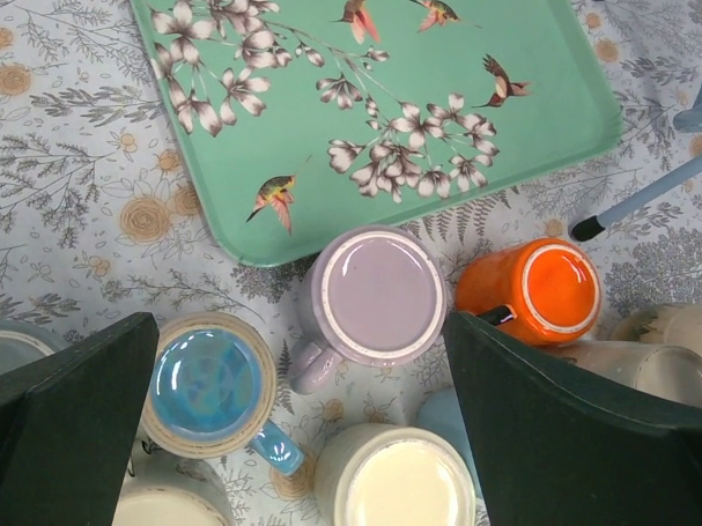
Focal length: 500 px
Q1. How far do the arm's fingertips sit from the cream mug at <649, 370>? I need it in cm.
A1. ~29.8 centimeters

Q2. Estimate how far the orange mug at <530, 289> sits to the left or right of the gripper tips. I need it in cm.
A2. right: 17.0 centimeters

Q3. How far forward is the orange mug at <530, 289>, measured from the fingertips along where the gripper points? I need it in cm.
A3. ~14.2 centimeters

